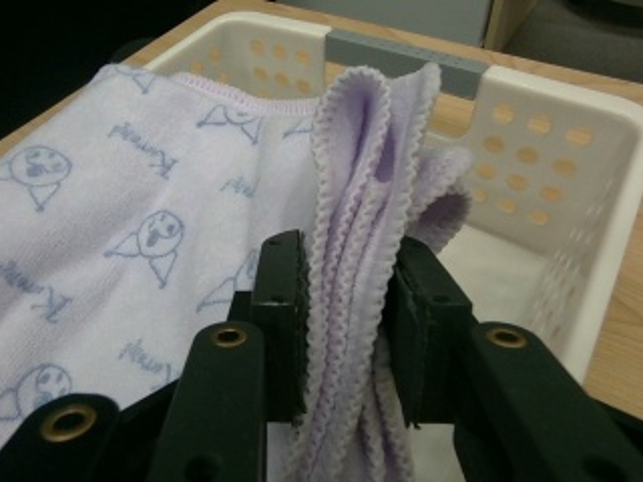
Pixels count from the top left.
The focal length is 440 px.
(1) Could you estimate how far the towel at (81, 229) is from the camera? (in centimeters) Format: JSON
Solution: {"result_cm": 13.3}
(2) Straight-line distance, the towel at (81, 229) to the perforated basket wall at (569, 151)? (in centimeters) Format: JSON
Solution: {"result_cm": 18.6}
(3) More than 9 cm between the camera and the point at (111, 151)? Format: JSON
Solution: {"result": true}
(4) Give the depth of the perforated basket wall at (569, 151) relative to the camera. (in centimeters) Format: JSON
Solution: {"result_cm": 18.2}
